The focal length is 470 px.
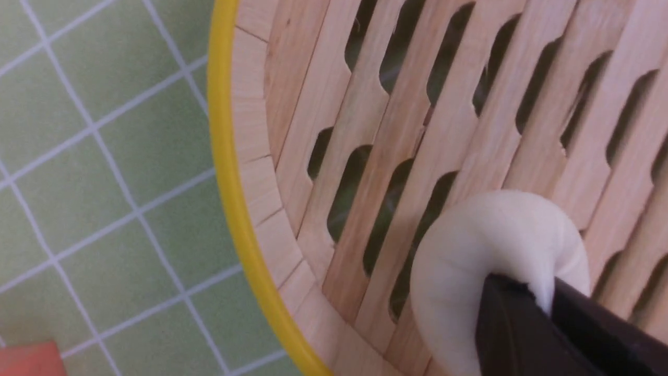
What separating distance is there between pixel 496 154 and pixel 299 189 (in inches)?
2.54

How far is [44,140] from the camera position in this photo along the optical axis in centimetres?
20.0

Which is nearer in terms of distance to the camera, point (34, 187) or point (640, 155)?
point (640, 155)

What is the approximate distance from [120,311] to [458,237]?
6.16 inches

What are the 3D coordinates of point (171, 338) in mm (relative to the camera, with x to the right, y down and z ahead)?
(-71, 62, 203)

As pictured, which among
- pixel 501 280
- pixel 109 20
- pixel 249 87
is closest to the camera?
pixel 501 280

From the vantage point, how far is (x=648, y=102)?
0.140 meters

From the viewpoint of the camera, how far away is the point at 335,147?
156 mm

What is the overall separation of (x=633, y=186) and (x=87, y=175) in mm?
203

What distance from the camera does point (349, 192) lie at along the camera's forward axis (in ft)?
0.526

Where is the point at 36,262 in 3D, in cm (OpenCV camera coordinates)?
(-13.3, 3.1, 20.9)

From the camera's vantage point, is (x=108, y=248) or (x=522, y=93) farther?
(x=108, y=248)

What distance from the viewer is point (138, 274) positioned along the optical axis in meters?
0.202

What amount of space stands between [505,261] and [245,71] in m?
0.086

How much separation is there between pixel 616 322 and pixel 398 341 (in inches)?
3.09

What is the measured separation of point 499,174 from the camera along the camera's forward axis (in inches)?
5.86

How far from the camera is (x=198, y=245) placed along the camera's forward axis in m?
0.195

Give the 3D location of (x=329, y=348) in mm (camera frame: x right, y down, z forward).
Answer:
(-2, 45, 136)

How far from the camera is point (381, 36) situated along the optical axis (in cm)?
14.9

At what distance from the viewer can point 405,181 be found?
0.155 metres

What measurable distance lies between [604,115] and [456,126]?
0.142 feet

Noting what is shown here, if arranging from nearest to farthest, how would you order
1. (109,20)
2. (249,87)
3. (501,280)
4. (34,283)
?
(501,280), (249,87), (109,20), (34,283)
